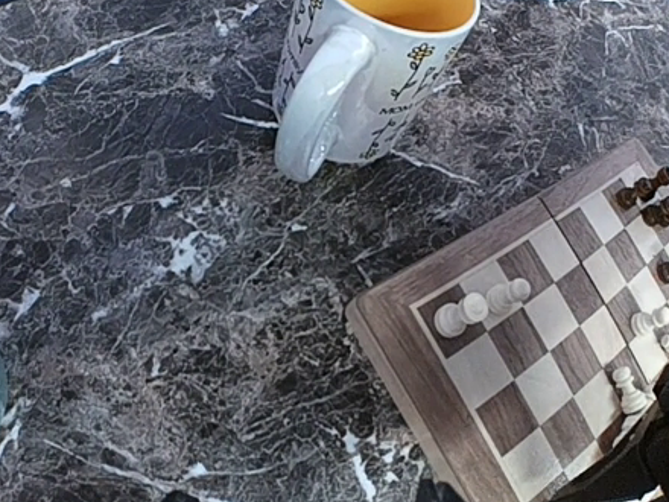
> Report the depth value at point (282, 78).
28.4 cm
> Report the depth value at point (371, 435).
26.2 cm
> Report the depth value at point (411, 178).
32.6 cm
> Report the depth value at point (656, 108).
43.8 cm
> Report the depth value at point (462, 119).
35.7 cm
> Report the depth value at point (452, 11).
24.6 cm
